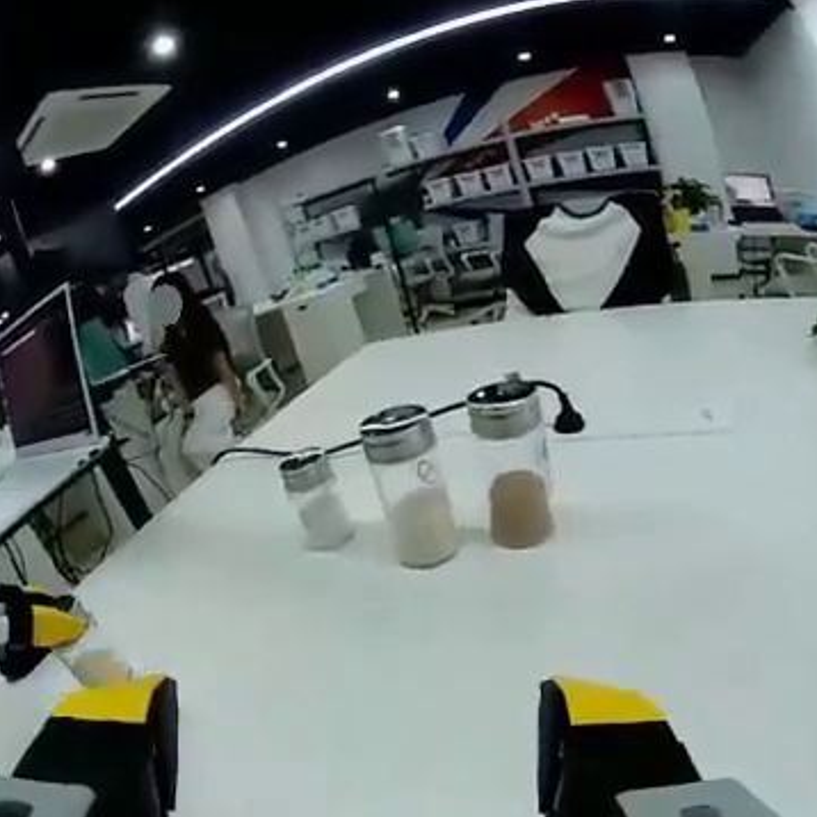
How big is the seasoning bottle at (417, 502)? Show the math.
True span ≈ 12.9 cm
Opposite edges: (389, 410), (437, 565)
Span in pixels = sqrt((437 - 389)^2 + (565 - 410)^2) = 162 px
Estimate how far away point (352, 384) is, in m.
0.92
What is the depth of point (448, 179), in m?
4.31
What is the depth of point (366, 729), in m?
0.26
